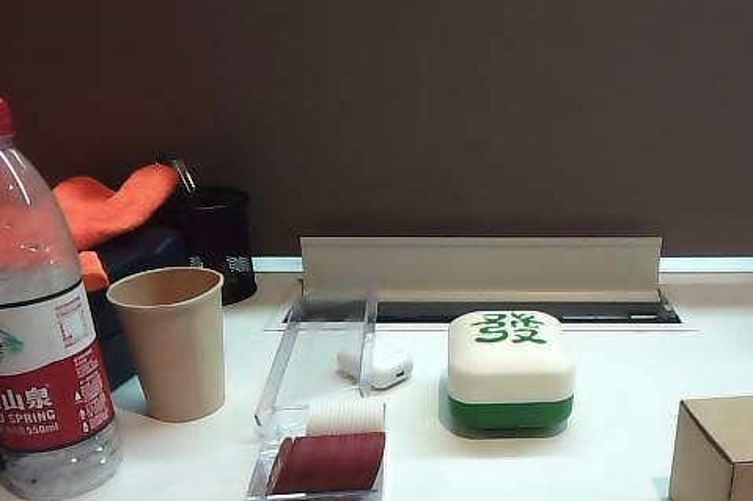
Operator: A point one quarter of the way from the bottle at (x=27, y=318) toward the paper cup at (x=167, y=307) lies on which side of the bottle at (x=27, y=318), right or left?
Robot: right
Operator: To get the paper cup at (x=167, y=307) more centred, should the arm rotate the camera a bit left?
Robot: yes
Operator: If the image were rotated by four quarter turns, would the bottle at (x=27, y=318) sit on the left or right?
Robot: left
